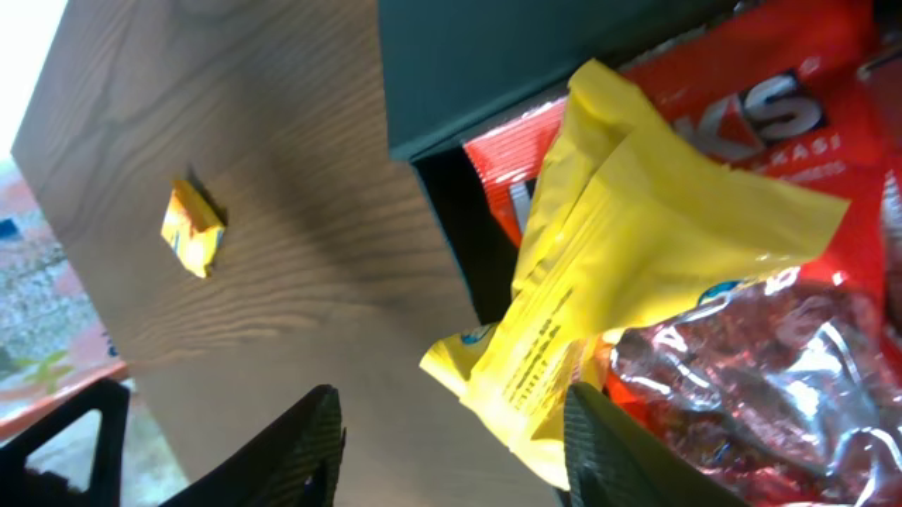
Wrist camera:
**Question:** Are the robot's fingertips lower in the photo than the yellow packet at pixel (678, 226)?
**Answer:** Yes.

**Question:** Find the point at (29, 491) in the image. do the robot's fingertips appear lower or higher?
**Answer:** Higher.

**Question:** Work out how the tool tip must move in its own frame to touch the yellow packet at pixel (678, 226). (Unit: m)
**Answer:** right: 0.054, up: 0.032, forward: 0.028

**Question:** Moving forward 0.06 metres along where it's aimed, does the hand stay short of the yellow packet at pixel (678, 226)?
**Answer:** No.

